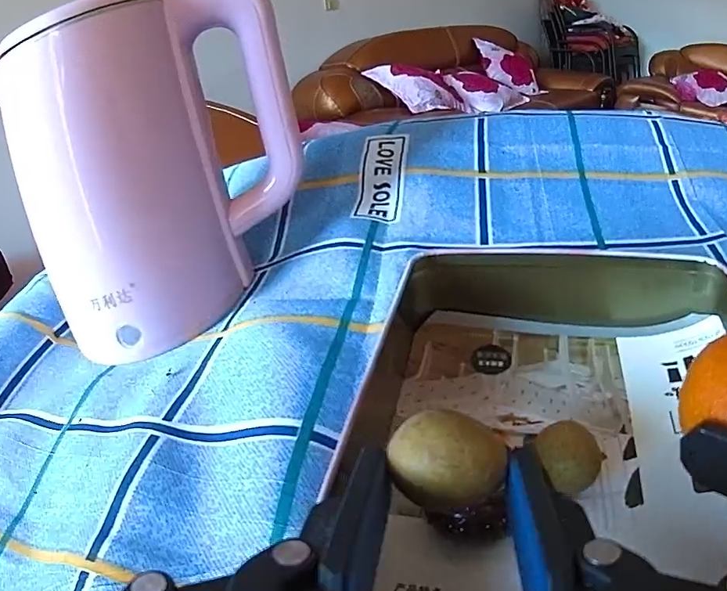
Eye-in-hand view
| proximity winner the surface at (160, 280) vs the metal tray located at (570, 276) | The metal tray located at (570, 276). |
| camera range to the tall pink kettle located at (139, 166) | 9.5 inches. |
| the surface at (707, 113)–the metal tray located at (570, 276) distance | 118.8 inches. |
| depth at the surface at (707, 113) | 87.1 inches. |
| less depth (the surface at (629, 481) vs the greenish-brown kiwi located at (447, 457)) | The greenish-brown kiwi located at (447, 457). |
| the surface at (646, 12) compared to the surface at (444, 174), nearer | The surface at (444, 174). |
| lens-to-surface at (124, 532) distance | 6.3 inches. |
